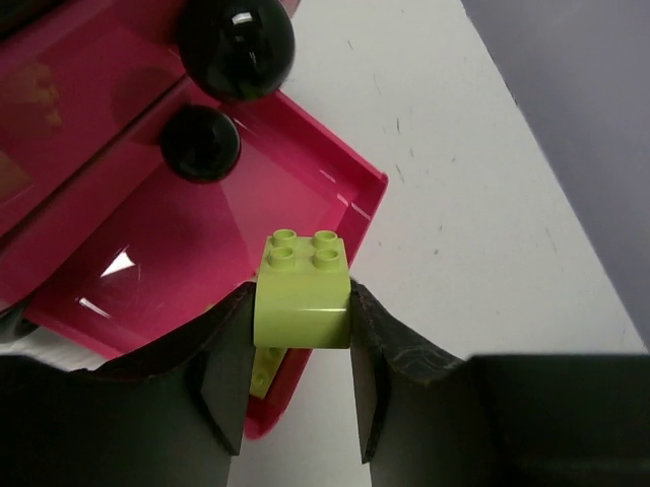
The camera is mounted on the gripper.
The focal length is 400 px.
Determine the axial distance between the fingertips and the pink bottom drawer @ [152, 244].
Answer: The pink bottom drawer @ [152, 244] is 0.059 m ahead.
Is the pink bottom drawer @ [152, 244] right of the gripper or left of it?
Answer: Should be left.
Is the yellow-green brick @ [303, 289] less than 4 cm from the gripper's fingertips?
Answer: Yep
